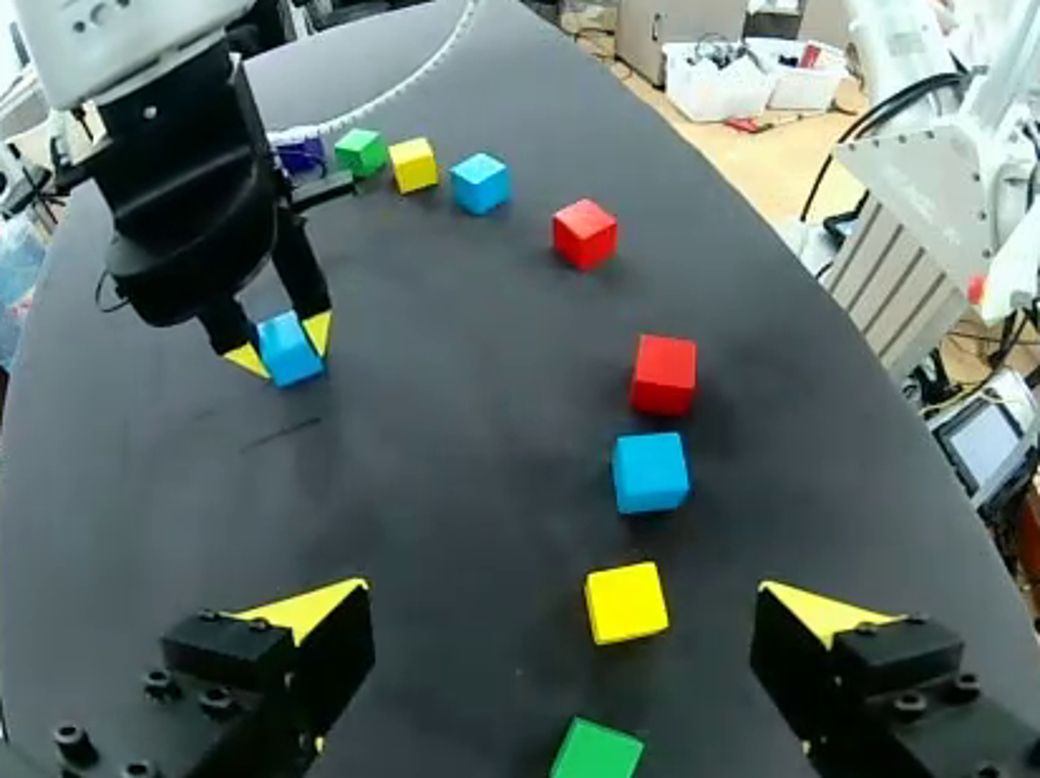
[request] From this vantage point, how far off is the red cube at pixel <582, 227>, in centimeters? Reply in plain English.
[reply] The estimated depth of the red cube at pixel <582, 227> from the camera is 32.3 centimeters.
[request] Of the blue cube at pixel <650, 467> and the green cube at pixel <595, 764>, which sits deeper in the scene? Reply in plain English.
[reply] Seen from the camera, of the blue cube at pixel <650, 467> and the green cube at pixel <595, 764> the further one is the blue cube.
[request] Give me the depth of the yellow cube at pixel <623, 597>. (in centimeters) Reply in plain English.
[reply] The camera is separated from the yellow cube at pixel <623, 597> by 21.4 centimeters.
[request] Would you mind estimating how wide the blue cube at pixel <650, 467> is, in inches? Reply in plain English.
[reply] A grasp on the blue cube at pixel <650, 467> requires a jaw opening of about 1.3 inches.
